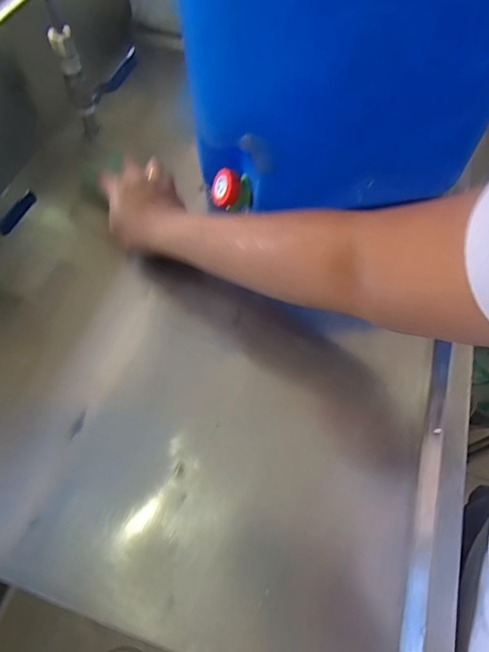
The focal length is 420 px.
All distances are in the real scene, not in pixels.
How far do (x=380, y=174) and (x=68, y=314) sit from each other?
0.439m

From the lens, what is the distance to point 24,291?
540 mm

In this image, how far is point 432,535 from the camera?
359 millimetres

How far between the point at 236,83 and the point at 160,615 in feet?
1.638

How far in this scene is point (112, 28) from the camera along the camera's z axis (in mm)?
722

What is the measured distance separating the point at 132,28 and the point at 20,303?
52.6 centimetres

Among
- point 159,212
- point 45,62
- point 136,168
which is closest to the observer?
point 159,212

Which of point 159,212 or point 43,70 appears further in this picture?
point 43,70

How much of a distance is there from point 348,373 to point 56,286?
1.328 feet

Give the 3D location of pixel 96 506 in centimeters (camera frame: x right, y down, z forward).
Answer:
(-15.0, 18.2, 42.1)

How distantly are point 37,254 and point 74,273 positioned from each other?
0.166 ft

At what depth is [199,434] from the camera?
483 millimetres

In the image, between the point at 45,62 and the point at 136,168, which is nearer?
the point at 136,168

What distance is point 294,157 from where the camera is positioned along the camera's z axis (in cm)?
49.3

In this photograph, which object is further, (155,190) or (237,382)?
(237,382)

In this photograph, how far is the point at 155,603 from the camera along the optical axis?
337 millimetres

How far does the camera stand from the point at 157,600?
0.339m

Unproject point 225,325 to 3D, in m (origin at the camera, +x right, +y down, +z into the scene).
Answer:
(-0.023, 0.000, 0.512)

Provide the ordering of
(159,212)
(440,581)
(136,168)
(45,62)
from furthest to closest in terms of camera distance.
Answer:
(45,62) → (136,168) → (159,212) → (440,581)

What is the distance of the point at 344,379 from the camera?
0.547m

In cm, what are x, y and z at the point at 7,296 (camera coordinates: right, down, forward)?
(-30.3, -3.7, 53.2)

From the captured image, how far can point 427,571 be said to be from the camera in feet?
1.132

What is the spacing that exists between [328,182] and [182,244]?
219 mm
